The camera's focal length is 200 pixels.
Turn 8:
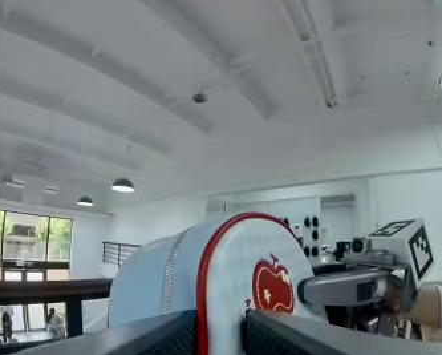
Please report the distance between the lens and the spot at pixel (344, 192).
453 cm
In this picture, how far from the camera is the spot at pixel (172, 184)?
549 cm
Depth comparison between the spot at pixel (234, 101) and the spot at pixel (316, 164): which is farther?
The spot at pixel (234, 101)
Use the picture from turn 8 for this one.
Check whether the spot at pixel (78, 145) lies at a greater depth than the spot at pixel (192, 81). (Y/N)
Y
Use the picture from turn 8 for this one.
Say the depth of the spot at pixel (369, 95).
291 cm
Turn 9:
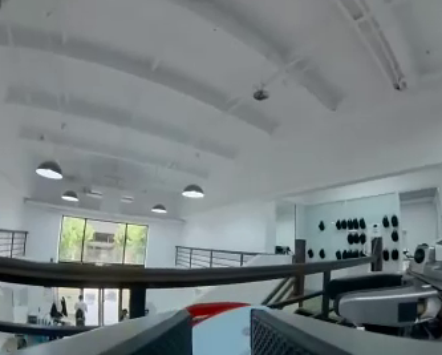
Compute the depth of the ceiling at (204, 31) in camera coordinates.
253 cm
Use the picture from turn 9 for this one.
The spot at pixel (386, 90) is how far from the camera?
275 cm
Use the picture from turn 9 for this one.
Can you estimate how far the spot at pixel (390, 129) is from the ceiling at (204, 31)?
310 cm
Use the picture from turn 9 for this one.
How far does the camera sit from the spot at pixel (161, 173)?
679 cm
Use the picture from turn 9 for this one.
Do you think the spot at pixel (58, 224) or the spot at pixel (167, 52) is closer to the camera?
The spot at pixel (167, 52)
